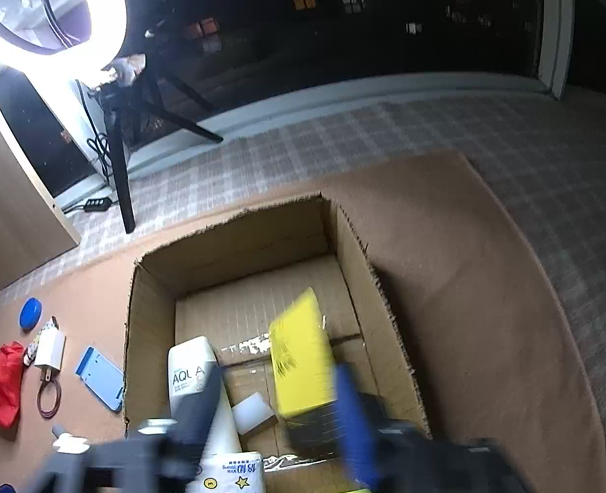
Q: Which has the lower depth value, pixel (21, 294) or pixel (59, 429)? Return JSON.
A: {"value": "pixel (59, 429)"}
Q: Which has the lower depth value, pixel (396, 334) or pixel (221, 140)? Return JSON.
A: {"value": "pixel (396, 334)"}
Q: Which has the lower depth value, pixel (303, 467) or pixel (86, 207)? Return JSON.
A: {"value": "pixel (303, 467)"}
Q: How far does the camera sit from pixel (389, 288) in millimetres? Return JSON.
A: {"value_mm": 237}
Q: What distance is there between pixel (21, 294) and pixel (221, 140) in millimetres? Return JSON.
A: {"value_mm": 432}
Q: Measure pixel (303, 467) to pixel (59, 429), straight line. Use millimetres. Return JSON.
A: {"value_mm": 258}
